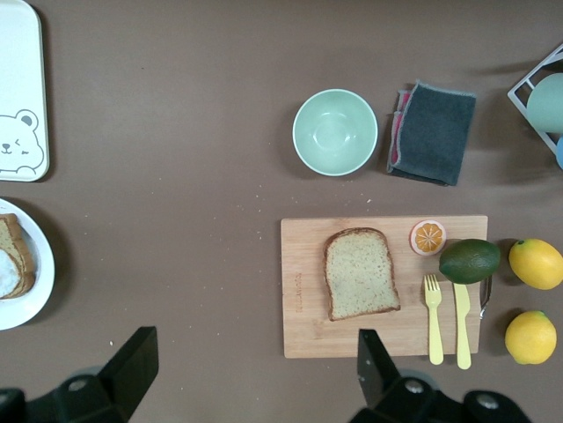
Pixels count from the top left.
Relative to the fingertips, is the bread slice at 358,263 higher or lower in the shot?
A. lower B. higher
B

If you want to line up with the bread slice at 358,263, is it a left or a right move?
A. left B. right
B

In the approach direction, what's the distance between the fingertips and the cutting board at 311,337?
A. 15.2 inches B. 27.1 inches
A

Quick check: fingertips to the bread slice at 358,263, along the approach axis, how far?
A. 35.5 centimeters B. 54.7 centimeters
A

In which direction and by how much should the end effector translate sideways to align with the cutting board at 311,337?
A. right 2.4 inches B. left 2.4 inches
A

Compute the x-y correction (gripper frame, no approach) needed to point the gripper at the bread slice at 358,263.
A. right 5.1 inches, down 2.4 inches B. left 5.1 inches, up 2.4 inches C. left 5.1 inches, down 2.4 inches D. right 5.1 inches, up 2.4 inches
A

